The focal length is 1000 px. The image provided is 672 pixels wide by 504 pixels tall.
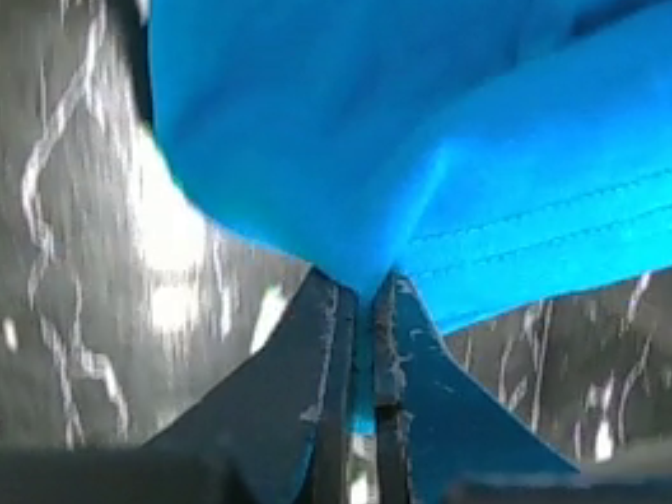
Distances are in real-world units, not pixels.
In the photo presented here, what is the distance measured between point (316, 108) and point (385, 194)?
5.69 inches

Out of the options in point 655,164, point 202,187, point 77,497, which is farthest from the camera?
point 202,187

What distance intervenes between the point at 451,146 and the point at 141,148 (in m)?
0.156

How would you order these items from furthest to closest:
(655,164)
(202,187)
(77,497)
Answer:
(202,187)
(655,164)
(77,497)

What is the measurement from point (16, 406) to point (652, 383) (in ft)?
0.759

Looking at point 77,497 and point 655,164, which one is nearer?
point 77,497

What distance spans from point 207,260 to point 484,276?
0.160 meters

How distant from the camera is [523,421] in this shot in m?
0.088

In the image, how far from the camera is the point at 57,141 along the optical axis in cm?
27.2

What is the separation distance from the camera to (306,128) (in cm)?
27.5

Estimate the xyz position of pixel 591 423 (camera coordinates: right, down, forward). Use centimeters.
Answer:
(9.7, 6.5, 38.0)

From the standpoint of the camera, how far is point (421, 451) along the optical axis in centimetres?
8.0

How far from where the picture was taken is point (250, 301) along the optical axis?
311 millimetres

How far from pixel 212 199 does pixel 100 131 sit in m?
0.036

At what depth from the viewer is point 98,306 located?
29.6 centimetres

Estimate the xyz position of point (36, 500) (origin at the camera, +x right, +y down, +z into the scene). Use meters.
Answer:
(-0.010, 0.008, 0.034)

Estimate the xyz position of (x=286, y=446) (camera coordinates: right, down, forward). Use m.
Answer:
(-0.004, 0.016, 0.084)

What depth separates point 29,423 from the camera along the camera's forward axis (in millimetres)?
304

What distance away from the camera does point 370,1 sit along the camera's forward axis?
0.896ft

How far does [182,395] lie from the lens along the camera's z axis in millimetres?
317

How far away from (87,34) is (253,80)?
45mm

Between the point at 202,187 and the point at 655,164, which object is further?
the point at 202,187
